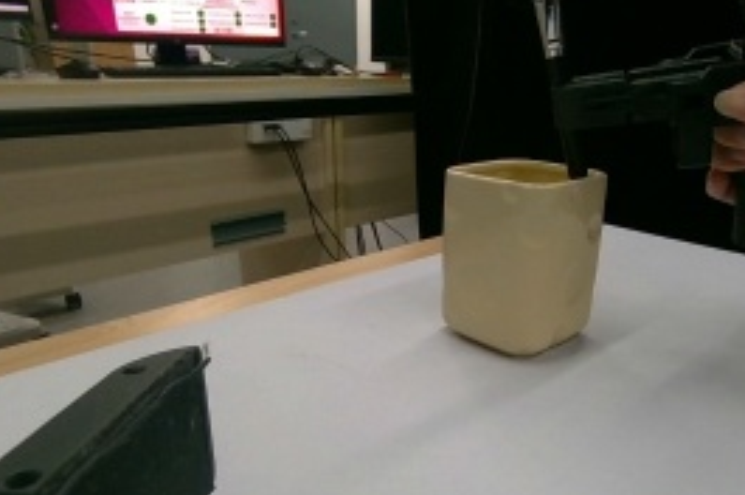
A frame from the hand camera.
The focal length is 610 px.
the cup @ (524, 215) width estimate - 10cm
the cup @ (524, 215) z distance from camera - 34cm
